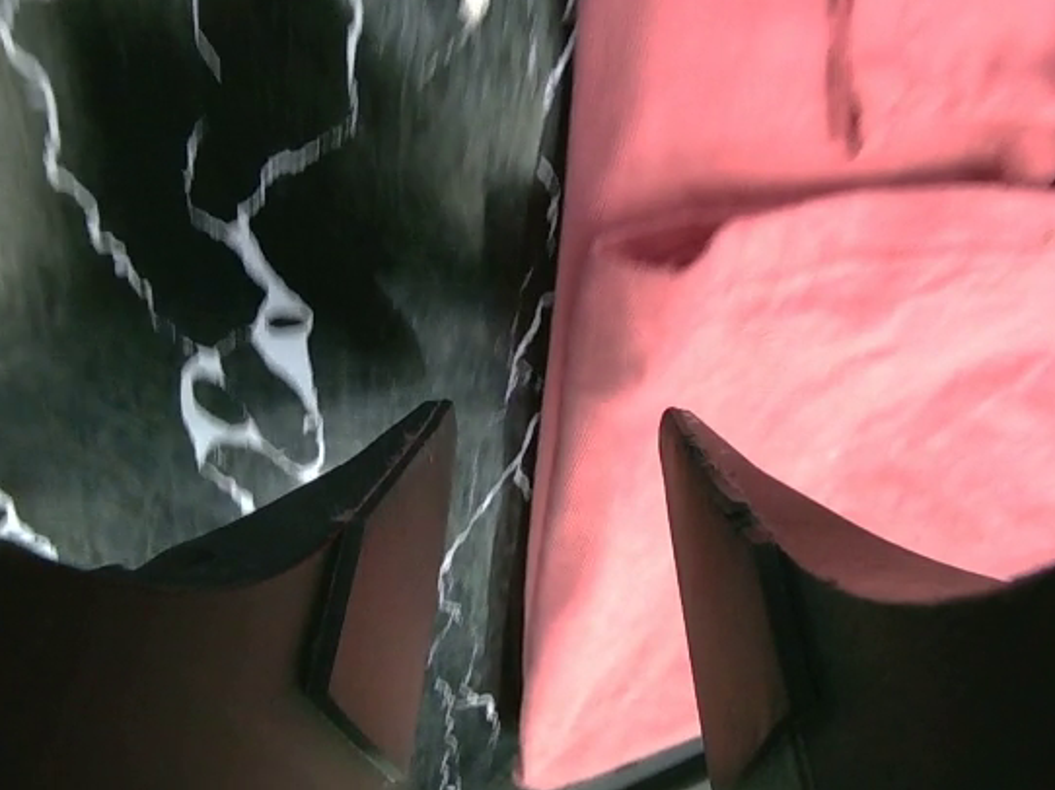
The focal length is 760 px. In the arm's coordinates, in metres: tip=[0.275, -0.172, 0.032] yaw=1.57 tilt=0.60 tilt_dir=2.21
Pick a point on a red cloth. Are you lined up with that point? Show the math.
Red cloth: pixel (929, 349)
Where the gripper would land if it went straight down: (504, 370)
Offset right in the picture ≈ 0.123 m
Offset up in the picture ≈ -0.019 m, ignoring height (the point only appears above the landing spot because of the viewpoint)
Picture right, in the arm's axes = (cos(yaw), sin(yaw)) = (cos(1.57), sin(1.57)) = (0.001, 1.000)
Picture up, in the arm's axes = (-sin(yaw), cos(yaw)) = (-1.000, 0.001)
Move = offset right · picture right + offset up · picture up = 0.123 · (0.001, 1.000) + (-0.019) · (-1.000, 0.001) = (0.019, 0.123) m
New position = tip + move = (0.275, -0.172) + (0.019, 0.123) = (0.294, -0.049) m
Distance to move = √(0.019² + 0.123²) = 0.124 m
Lined up (within 0.02 m)? 0.124 ≥ 0.02, so no
